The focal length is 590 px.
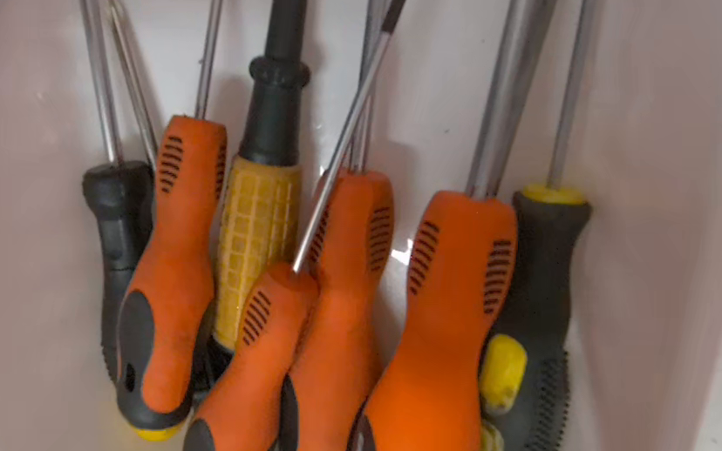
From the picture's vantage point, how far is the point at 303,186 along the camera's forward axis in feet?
0.573

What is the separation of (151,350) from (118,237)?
0.036m

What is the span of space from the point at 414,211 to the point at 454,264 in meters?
0.039

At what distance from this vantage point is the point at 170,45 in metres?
0.178

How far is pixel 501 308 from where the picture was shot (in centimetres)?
14.9

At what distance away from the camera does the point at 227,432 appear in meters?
0.156

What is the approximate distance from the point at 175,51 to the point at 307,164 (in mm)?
52

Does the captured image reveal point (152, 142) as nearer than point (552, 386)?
No

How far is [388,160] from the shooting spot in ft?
0.580

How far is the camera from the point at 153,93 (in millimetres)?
182

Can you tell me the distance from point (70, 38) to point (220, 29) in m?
0.047

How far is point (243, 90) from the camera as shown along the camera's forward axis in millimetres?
176

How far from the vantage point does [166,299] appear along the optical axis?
15.8 centimetres

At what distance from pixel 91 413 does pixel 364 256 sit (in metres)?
0.102

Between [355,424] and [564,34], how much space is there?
0.370 ft

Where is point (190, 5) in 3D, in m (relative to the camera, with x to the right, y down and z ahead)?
(-0.052, -0.061, 0.174)

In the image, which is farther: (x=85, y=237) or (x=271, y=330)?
(x=85, y=237)

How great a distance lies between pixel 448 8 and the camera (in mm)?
165

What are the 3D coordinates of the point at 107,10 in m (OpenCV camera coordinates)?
(-0.079, -0.061, 0.176)

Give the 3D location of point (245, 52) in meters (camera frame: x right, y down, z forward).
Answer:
(-0.035, -0.047, 0.173)
